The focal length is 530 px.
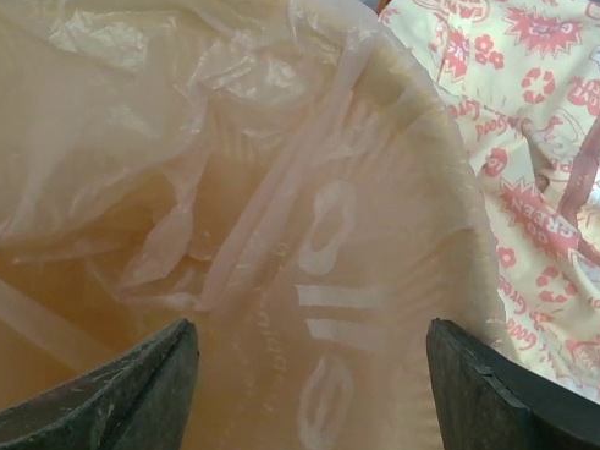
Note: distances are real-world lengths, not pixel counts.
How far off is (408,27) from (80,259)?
313 millimetres

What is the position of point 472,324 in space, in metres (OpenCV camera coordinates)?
(0.046, 0.027, 0.138)

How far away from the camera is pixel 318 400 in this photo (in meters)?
0.207

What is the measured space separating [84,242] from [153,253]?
0.113ft

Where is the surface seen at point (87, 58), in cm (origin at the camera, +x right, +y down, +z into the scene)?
(-7.0, -5.5, 18.1)

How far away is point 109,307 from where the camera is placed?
30.8cm

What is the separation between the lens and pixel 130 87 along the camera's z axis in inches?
7.48

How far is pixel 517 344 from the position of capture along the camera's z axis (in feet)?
1.101

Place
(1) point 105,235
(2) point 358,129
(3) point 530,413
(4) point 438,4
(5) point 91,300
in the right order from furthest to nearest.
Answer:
(4) point 438,4
(5) point 91,300
(1) point 105,235
(2) point 358,129
(3) point 530,413

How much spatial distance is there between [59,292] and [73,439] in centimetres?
24.0

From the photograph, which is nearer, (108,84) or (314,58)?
(314,58)

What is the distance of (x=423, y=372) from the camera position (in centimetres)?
16.0

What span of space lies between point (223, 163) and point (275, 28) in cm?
6.8

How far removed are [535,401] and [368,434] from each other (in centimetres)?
10.8

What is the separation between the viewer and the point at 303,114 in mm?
178

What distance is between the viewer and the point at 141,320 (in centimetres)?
30.9

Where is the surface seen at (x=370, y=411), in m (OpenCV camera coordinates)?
(0.025, 0.066, 0.182)

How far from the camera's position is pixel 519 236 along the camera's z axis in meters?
0.375

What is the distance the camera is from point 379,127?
16.3 centimetres

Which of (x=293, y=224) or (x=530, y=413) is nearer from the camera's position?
(x=530, y=413)

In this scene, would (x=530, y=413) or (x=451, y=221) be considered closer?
(x=530, y=413)

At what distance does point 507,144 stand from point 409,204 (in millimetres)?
255

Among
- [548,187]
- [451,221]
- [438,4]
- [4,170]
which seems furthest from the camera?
[438,4]
